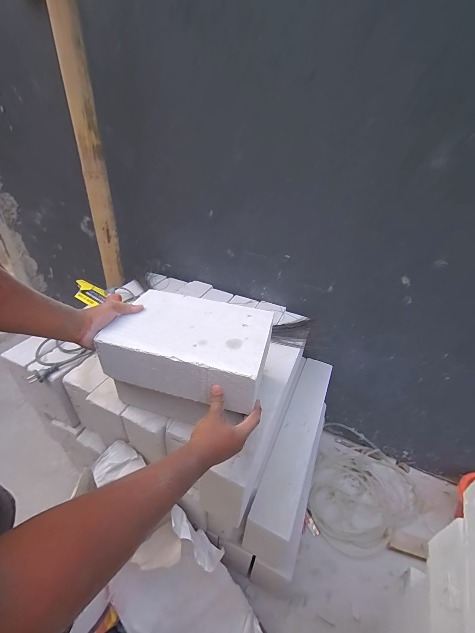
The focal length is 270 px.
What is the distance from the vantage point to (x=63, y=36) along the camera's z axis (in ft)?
2.340

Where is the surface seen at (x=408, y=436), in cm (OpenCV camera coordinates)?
(64.9, 45.7, 101.8)

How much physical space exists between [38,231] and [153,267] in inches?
28.77

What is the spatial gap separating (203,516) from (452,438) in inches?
34.06

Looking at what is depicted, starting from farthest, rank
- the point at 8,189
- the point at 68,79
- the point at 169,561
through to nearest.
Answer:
the point at 8,189 > the point at 68,79 > the point at 169,561

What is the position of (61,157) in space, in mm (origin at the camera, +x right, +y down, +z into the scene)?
(-696, -629, 1059)

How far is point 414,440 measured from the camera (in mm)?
1011

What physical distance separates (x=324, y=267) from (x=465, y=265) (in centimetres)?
34.1

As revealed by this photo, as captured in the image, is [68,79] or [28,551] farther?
[68,79]

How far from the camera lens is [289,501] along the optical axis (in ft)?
2.088

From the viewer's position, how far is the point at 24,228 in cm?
139.8

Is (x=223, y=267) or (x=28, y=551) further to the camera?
(x=223, y=267)

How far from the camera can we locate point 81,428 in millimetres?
755

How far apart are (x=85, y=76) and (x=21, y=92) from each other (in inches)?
16.96

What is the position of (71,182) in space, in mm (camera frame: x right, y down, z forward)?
(-693, -558, 1118)

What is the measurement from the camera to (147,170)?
102.7 centimetres

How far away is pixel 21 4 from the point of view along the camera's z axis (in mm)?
815

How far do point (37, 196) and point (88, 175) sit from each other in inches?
23.75

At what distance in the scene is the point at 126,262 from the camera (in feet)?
3.908

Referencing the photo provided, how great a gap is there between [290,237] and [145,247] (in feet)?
2.165

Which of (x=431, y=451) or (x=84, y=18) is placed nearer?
(x=84, y=18)

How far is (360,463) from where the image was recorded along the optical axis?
1.089 metres

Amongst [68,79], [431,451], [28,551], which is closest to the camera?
[28,551]
